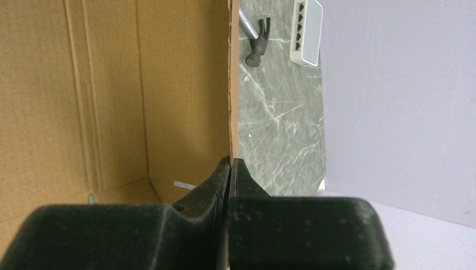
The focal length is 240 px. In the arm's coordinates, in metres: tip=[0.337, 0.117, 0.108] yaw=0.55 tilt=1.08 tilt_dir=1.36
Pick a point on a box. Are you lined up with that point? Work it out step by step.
Box: at (119, 84)
Spot straight below the gripper: (155, 145)
Gap right in the image ≈ -0.018 m
Gap up in the image ≈ 0.050 m
Image right, in the arm's axes = (cos(yaw), sin(yaw)) = (cos(0.55), sin(0.55)) = (0.853, 0.523)
Image up, in the arm's axes = (-sin(yaw), cos(yaw)) = (-0.523, 0.853)
Move = gap right × image right + gap up × image up = -0.018 × (0.853, 0.523) + 0.050 × (-0.523, 0.853) = (-0.042, 0.033) m
New position = tip + move = (0.337, 0.117) + (-0.042, 0.033) = (0.295, 0.150) m
Distance to move = √((-0.042)² + 0.033²) = 0.053 m
Lined up (within 0.02 m)? 0.053 ≥ 0.02, so no
